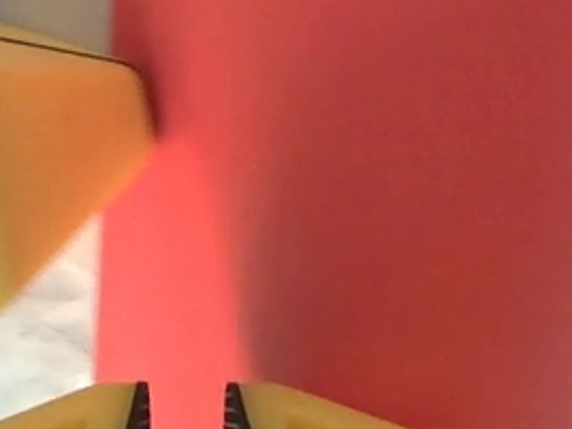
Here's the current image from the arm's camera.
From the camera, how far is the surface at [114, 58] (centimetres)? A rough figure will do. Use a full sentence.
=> The depth of the surface at [114, 58] is 13 cm.
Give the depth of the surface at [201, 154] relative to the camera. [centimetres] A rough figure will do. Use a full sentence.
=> The distance between the lens and the surface at [201, 154] is 13 cm.
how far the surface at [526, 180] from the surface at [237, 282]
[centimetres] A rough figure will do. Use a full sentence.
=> The surface at [237, 282] lies at a distance from the surface at [526, 180] of about 5 cm.
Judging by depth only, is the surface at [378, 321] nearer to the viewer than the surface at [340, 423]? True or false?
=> False.
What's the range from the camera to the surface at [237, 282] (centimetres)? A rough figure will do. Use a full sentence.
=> By my estimate, the surface at [237, 282] is 14 cm from the camera.
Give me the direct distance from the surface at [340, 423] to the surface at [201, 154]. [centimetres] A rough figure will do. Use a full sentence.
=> The surface at [201, 154] lies at a distance from the surface at [340, 423] of about 6 cm.
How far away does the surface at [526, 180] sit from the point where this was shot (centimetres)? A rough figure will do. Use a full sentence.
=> The depth at the surface at [526, 180] is 11 cm.
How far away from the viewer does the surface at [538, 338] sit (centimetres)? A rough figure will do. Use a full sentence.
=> The surface at [538, 338] is at a depth of 12 cm.
